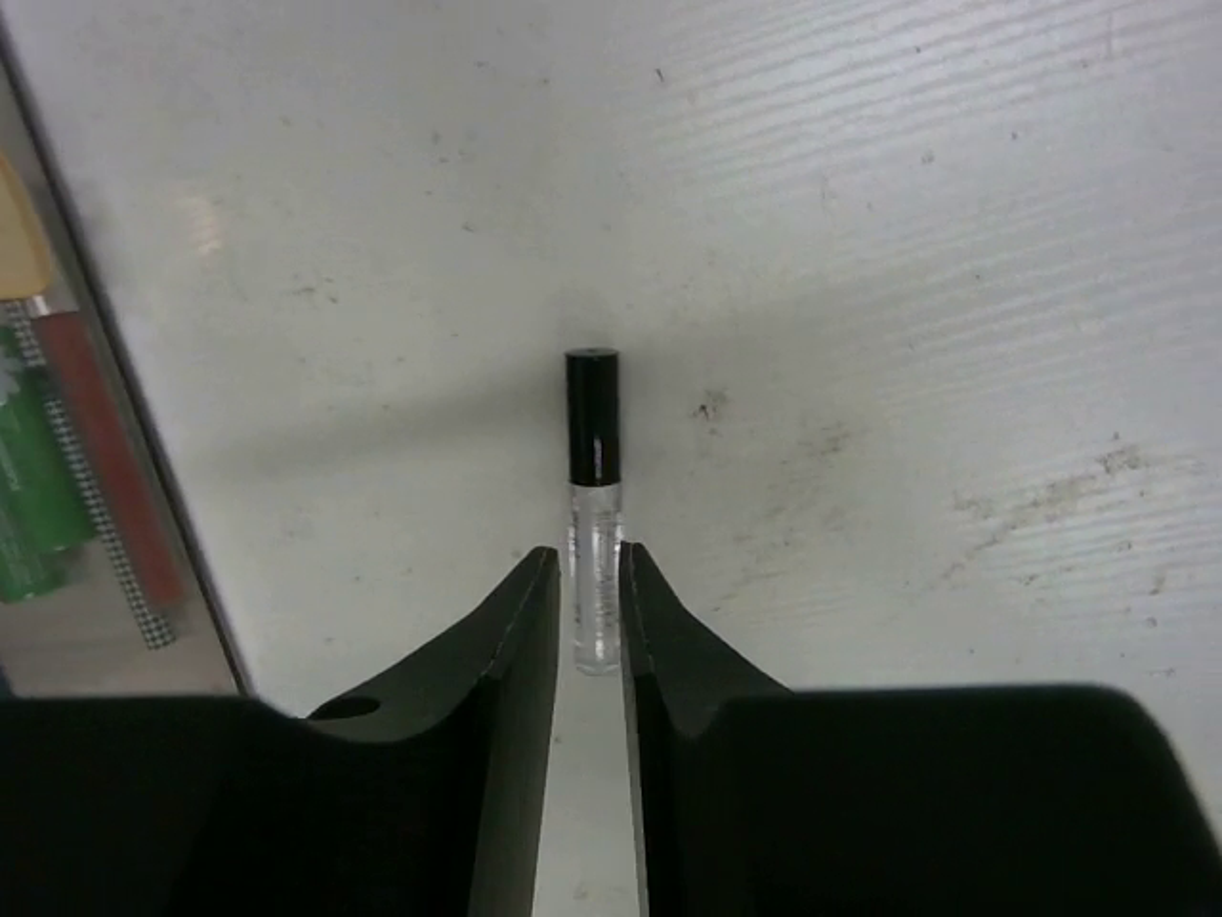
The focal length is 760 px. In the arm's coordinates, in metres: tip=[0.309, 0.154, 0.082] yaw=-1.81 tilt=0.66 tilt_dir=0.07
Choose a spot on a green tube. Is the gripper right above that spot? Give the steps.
Green tube: at (41, 495)
Where the gripper would land: (646, 484)
Gap right in the picture ≈ -0.183 m
Gap up in the picture ≈ -0.006 m
Picture right, in the arm's axes = (cos(yaw), sin(yaw)) = (cos(-1.81), sin(-1.81)) = (-0.237, -0.972)
Picture up, in the arm's axes = (-sin(yaw), cos(yaw)) = (0.972, -0.237)
Move = gap right · picture right + gap up · picture up = -0.183 · (-0.237, -0.972) + (-0.006) · (0.972, -0.237) = (0.038, 0.179) m
Target = tip + move = (0.309, 0.154) + (0.038, 0.179) = (0.347, 0.333) m
Length of the move = √(0.038² + 0.179²) = 0.183 m
Lined up (within 0.02 m)? 0.183 ≥ 0.02, so no
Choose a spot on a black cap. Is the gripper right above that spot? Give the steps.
Black cap: at (592, 371)
Where the gripper would land: (646, 484)
Gap right in the picture ≈ -0.012 m
Gap up in the picture ≈ 0.031 m
Picture right, in the arm's axes = (cos(yaw), sin(yaw)) = (cos(-1.81), sin(-1.81)) = (-0.237, -0.972)
Picture up, in the arm's axes = (-sin(yaw), cos(yaw)) = (0.972, -0.237)
Move = gap right · picture right + gap up · picture up = -0.012 · (-0.237, -0.972) + 0.031 · (0.972, -0.237) = (0.033, 0.004) m
Target = tip + move = (0.309, 0.154) + (0.033, 0.004) = (0.342, 0.158) m
Length of the move = √(0.033² + 0.004²) = 0.033 m
Lined up (within 0.02 m)? 0.033 ≥ 0.02, so no
